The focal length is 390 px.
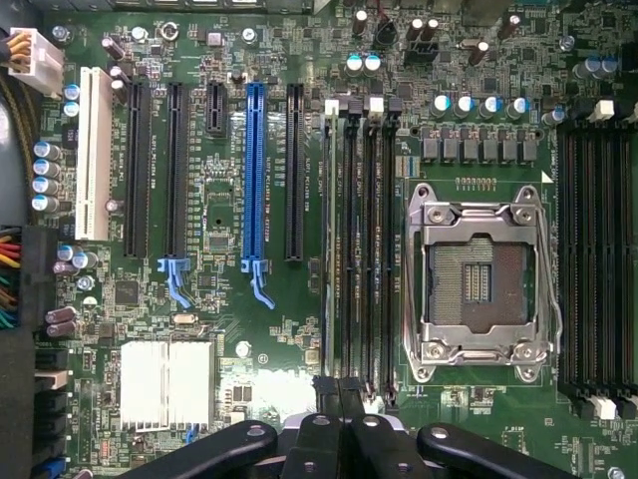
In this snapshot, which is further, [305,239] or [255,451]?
[305,239]

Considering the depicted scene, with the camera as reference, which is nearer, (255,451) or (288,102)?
(255,451)

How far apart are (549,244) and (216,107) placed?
0.618 ft

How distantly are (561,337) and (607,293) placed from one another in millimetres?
33

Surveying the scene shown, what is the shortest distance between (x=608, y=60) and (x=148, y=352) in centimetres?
28.1

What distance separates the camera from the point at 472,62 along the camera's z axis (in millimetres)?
207

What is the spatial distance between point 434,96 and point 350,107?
0.05 metres

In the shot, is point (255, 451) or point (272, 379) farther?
point (272, 379)

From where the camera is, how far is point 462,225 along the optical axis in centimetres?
19.9

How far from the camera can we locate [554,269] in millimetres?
206

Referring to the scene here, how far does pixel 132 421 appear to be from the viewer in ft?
0.63

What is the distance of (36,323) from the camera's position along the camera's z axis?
0.613 feet

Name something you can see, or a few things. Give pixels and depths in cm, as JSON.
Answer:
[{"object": "bare CPU socket", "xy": [477, 285], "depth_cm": 20.3}]

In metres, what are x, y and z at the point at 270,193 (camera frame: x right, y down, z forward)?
(-0.025, -0.027, 0.206)

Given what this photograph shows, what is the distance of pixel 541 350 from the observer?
0.657 ft

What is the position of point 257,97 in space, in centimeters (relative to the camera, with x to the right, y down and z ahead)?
(-3.1, -7.5, 20.0)

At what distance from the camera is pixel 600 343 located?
20.3cm

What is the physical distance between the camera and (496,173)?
207 millimetres
